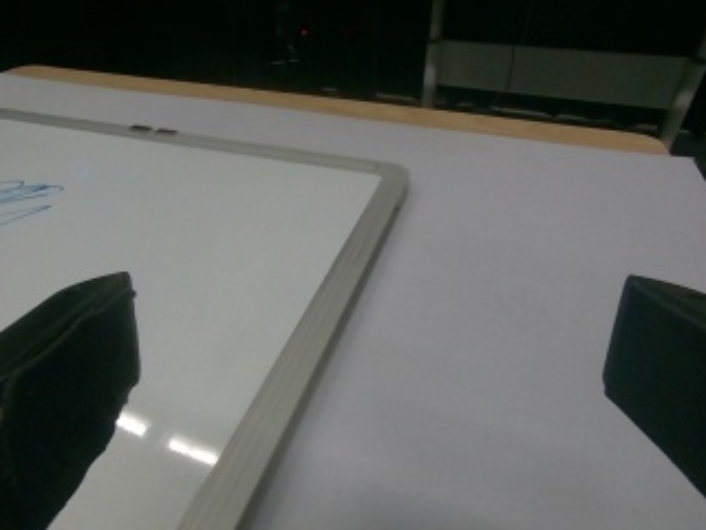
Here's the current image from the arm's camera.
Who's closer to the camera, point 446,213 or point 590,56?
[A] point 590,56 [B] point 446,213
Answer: B
